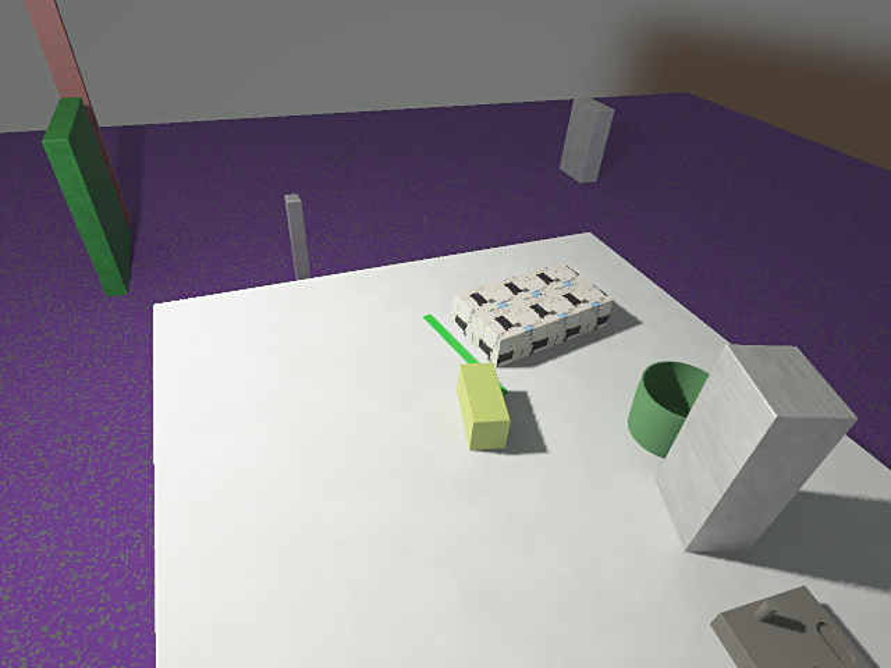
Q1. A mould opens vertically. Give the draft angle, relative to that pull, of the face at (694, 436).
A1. 0°

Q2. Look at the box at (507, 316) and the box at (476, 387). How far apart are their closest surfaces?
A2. 4.8 cm

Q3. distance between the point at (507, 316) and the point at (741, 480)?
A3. 39.2 cm

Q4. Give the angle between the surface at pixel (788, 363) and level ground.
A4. 0°

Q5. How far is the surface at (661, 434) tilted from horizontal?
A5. 87°

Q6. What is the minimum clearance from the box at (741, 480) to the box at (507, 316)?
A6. 25.6 cm

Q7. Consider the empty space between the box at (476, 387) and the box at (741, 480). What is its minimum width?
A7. 18.7 cm

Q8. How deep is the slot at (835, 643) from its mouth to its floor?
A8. 0.4 cm

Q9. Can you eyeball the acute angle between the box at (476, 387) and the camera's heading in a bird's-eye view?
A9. 11°

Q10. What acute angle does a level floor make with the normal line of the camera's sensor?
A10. 39°

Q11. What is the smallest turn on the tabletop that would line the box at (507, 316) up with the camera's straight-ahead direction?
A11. 56°

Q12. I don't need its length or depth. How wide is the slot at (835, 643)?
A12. 1.7 cm

